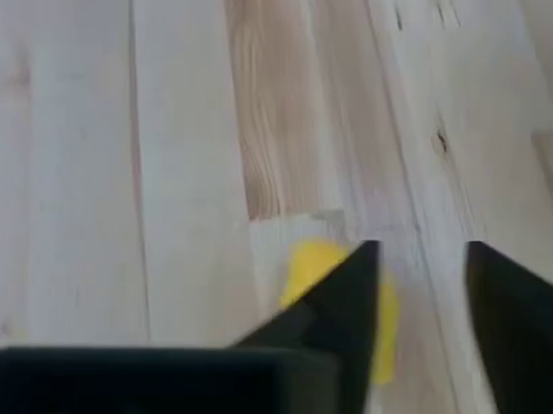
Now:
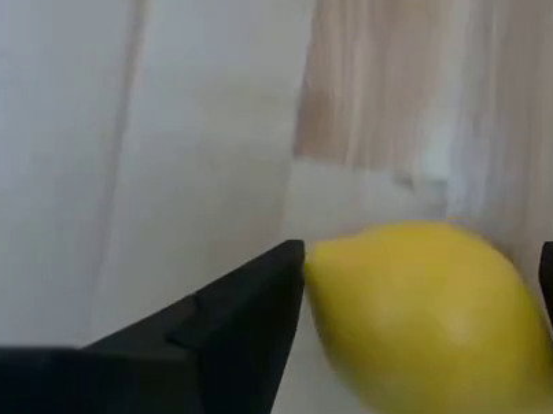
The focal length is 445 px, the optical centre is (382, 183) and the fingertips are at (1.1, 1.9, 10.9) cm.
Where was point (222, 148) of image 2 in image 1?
[206, 228]
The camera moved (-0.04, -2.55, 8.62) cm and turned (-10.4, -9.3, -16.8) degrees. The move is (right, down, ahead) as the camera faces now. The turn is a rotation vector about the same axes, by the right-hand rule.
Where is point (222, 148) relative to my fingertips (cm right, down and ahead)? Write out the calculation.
In image 1: (206, 228)
Lens distortion: small
With the camera's turn undone = (206, 228) rotated by (10.4, 9.3, 16.8) degrees = (290, 107)
Shift in x = 290 - 222 = 68 px
Pixels from centre = 290 - 382 = -92 px
Depth = (focal length · move right - pixels from centre · move ahead) / shift = (445 · (-0.04) - (-92) · 8.62) / 68 = (-17.8 - (-793.04)) / 68 = 775.24 / 68 = 11.4 cm
Right of the camera = (x - centre x) · depth / focal length = (222 - 382) · 11.4 / 445 = -4.1 cm
Down from the camera = (y - centre y) · depth / focal length = (148 - 183) · 11.4 / 445 = -0.9 cm
Offset = (right, down, depth) - fingertips = (-4.1, -0.9, 11.4) - (1.1, 1.9, 10.9) = (-5.2, -2.8, 0.5) cm
If I closed now, would that point be between the fingertips? no
